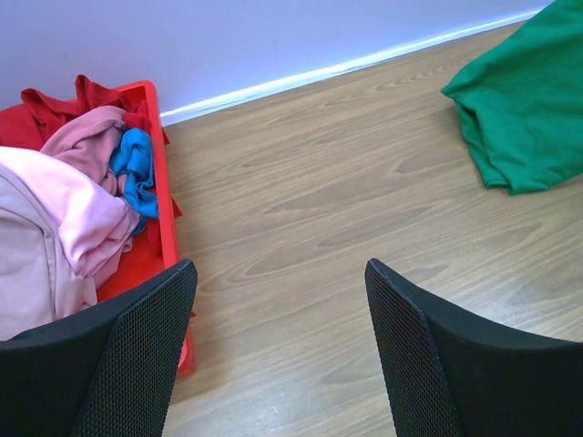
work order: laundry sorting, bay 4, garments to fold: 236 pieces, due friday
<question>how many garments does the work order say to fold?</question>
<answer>236 pieces</answer>
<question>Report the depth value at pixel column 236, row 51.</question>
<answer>Approximately 22.4 inches</answer>
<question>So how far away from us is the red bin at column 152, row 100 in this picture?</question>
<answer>Approximately 19.9 inches</answer>
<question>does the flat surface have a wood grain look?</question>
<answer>yes, it has a brownish wood grain look.</answer>
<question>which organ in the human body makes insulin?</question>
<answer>the pancreas</answer>
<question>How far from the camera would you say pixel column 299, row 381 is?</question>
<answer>Approximately 14.2 inches</answer>
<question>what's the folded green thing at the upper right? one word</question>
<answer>cloth</answer>
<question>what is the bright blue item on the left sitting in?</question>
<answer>the red bin</answer>
